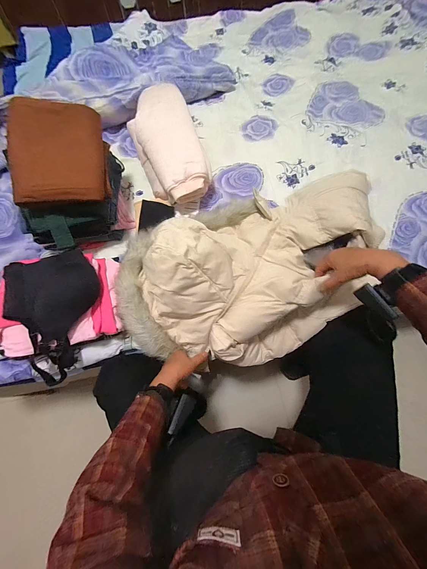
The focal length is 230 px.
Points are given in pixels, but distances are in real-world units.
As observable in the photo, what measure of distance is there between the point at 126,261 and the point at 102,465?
0.37 metres

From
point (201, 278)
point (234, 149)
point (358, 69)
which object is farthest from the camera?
point (358, 69)

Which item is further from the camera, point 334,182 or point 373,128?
point 373,128

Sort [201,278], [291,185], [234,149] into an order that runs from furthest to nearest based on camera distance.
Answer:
[234,149]
[291,185]
[201,278]

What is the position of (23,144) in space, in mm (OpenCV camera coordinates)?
(-383, -282, 471)

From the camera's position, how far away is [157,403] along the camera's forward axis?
1.281ft

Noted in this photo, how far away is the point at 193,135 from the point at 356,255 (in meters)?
0.50

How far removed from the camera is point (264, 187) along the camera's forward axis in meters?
0.70

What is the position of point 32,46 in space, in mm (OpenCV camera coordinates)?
(-937, -1229, 1209)

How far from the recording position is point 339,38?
1.04 meters

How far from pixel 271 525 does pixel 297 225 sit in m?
0.49

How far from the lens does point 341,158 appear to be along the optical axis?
28.49 inches

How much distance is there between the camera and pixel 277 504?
207 mm

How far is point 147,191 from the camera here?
71.3 centimetres

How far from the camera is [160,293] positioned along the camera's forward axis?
465 mm

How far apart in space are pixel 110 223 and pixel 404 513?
67.1cm

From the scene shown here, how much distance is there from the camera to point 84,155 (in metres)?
0.52

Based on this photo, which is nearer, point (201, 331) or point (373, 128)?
point (201, 331)

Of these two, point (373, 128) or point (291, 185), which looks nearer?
point (291, 185)

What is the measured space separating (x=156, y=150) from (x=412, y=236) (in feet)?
2.33

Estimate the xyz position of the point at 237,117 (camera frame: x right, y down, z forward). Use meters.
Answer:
(0.086, -0.590, 0.827)

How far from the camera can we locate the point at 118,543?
0.23 m

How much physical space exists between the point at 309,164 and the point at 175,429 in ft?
2.56
